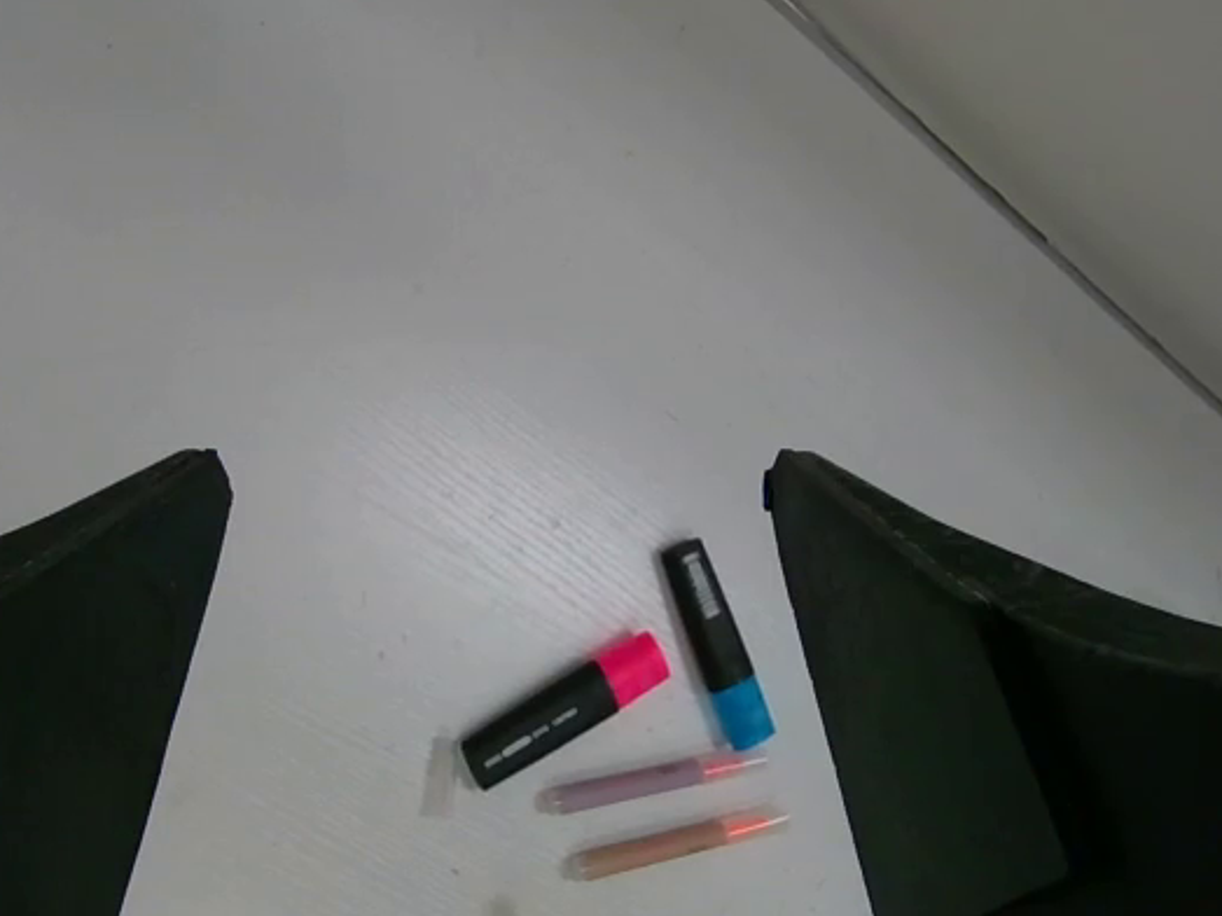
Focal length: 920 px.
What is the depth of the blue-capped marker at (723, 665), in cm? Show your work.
Physical size: about 10.4 cm
Edge pixels: (676, 546), (755, 743)
Size in the image = sqrt((755 - 676)^2 + (743 - 546)^2) = 212 px
Distance from the camera = focal length * physical size / size in the image = 920 * 10.4 / 212 = 45.1 cm
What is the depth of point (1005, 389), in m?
0.594
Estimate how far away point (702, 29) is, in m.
0.548
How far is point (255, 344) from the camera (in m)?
0.407
